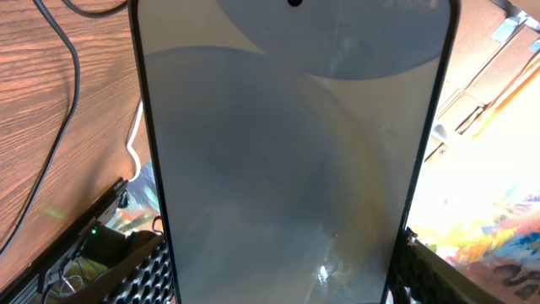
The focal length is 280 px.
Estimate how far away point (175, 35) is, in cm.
6.7
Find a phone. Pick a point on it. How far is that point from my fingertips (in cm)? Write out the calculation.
Where the fingertips would meet: at (267, 249), depth ≈ 9.5 cm
Phone: at (291, 84), depth ≈ 7.0 cm
Forward = object depth - fingertip depth = 7.0 - 9.5 = -2.5 cm
Right of the fingertips ≈ 0.6 cm
Down from the fingertips ≈ -5.1 cm
Distance = sqrt(forward^2 + right^2 + down^2) = sqrt((-2.5)^2 + 0.6^2 + (-5.1)^2) = 5.7 cm
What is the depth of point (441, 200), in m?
1.142
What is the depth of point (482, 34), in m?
0.807
